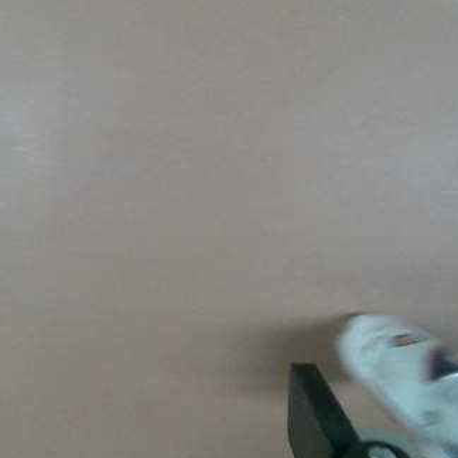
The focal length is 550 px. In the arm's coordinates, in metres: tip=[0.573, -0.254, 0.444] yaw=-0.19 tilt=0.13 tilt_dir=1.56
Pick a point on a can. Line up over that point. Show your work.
Can: pixel (433, 392)
Where the gripper would land: (164, 257)
Error right in the image ~ 0.199 m
Error up in the image ~ -0.084 m
Image right, in the arm's axes = (cos(yaw), sin(yaw)) = (cos(-0.19), sin(-0.19)) = (0.982, -0.189)
Image up, in the arm's axes = (-sin(yaw), cos(yaw)) = (0.189, 0.982)
Move = error right * image right + error up * image up = 0.199 * (0.982, -0.189) + (-0.084) * (0.189, 0.982) = (0.180, -0.120) m
Goal = tip + move = (0.573, -0.254) + (0.180, -0.120) = (0.753, -0.374) m
Length of the move = sqrt(0.180**2 + (-0.120)**2) = 0.216 m
Lined up already (within 0.02 m)? 0.216 >= 0.02, so no
